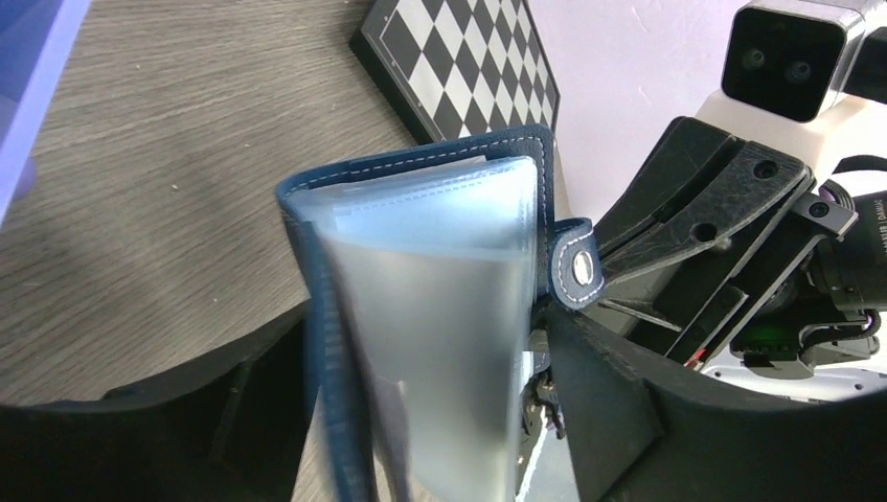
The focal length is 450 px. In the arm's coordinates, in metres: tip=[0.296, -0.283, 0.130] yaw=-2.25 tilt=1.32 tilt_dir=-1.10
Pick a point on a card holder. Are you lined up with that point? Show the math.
Card holder: pixel (418, 314)
Spot straight below the gripper: (224, 318)
Error right in the image ≈ -0.033 m, after correcting for the viewing angle (in raw pixels, the point is right of the landing spot)
Error up in the image ≈ -0.005 m
Image right, in the arm's axes = (cos(yaw), sin(yaw)) = (cos(-2.25), sin(-2.25)) = (-0.628, -0.778)
Image up, in the arm's axes = (-sin(yaw), cos(yaw)) = (0.778, -0.628)
Move = error right · image right + error up · image up = -0.033 · (-0.628, -0.778) + (-0.005) · (0.778, -0.628) = (0.017, 0.029) m
New position = tip + move = (0.296, -0.283) + (0.017, 0.029) = (0.313, -0.254) m
Distance to move = √(0.017² + 0.029²) = 0.034 m
Lined up (within 0.02 m)? 0.034 ≥ 0.02, so no
